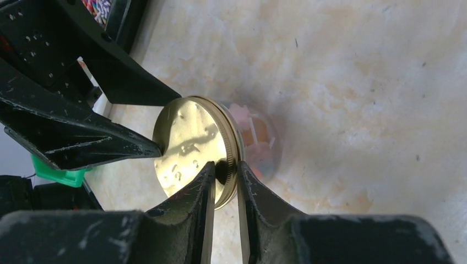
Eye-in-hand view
required lateral move for the gold lid at (193, 135)	left
forward reach from the jaw tips to the gold lid at (193, 135) (cm)	2.2
